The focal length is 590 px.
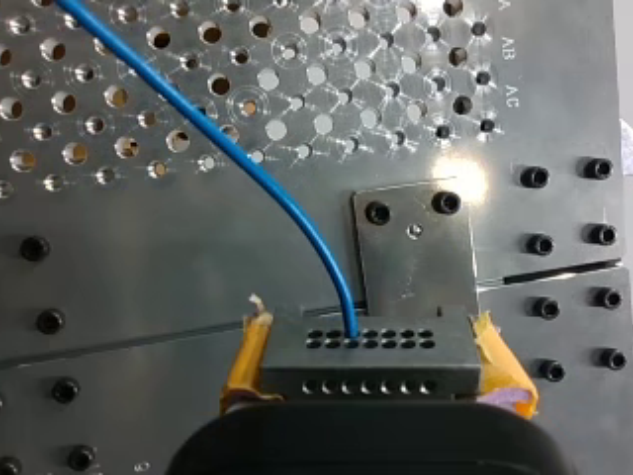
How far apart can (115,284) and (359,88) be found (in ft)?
0.424

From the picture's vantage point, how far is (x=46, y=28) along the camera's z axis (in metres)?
0.239

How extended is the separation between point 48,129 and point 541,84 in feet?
0.667

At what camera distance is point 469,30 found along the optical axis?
0.250 m

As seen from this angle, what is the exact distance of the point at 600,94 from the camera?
0.257m

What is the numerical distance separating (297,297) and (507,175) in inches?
4.21

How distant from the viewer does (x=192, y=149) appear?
0.814 feet

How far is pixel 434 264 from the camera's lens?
10.08 inches

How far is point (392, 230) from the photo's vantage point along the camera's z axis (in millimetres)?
254

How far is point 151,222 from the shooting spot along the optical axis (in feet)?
0.823

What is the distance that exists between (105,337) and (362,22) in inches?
6.62

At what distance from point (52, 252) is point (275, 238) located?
89 millimetres

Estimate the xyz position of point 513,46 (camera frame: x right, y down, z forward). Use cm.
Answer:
(8.4, -8.1, 25.2)

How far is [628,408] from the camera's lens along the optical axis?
0.275 metres

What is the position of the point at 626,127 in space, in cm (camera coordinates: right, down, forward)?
(14.7, -5.2, 27.7)

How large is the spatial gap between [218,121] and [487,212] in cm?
12.2

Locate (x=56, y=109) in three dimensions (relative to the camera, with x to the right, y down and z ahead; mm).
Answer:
(-101, -50, 243)

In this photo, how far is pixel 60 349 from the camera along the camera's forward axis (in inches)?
10.02
